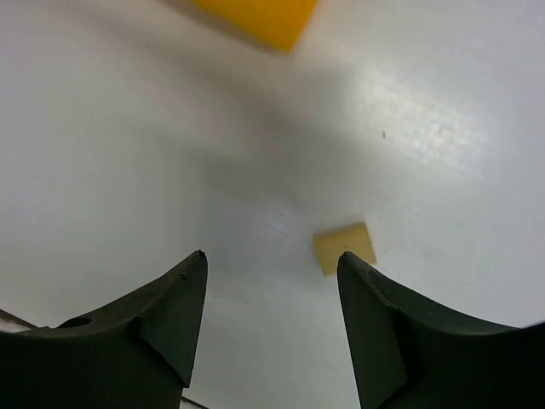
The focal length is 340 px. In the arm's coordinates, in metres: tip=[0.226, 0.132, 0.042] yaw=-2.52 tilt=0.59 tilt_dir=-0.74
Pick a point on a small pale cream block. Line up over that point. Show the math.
Small pale cream block: pixel (332, 243)
Spot straight below the gripper: (286, 219)
Offset right in the image ≈ 0.028 m
Offset up in the image ≈ -0.011 m
Image right, in the arm's axes = (cos(yaw), sin(yaw)) = (cos(-2.52), sin(-2.52)) = (-0.813, -0.582)
Image up, in the arm's axes = (-sin(yaw), cos(yaw)) = (0.582, -0.813)
Move = offset right × image right + offset up × image up = 0.028 × (-0.813, -0.582) + (-0.011) × (0.582, -0.813) = (-0.029, -0.007) m
New position = tip + move = (0.226, 0.132) + (-0.029, -0.007) = (0.197, 0.125) m
Length of the move = √((-0.029)² + (-0.007)²) = 0.030 m
Lined up before the move (within 0.02 m)? 0.030 ≥ 0.02, so no
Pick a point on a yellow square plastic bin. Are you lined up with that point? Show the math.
Yellow square plastic bin: pixel (277, 21)
Spot straight below the gripper: (286, 219)
Offset right in the image ≈ 0.001 m
Offset up in the image ≈ 0.098 m
Image right, in the arm's axes = (cos(yaw), sin(yaw)) = (cos(-2.52), sin(-2.52)) = (-0.813, -0.582)
Image up, in the arm's axes = (-sin(yaw), cos(yaw)) = (0.582, -0.813)
Move = offset right × image right + offset up × image up = 0.001 × (-0.813, -0.582) + 0.098 × (0.582, -0.813) = (0.056, -0.080) m
New position = tip + move = (0.226, 0.132) + (0.056, -0.080) = (0.282, 0.052) m
Length of the move = √(0.056² + (-0.080)²) = 0.098 m
Lined up (within 0.02 m)? 0.098 ≥ 0.02, so no
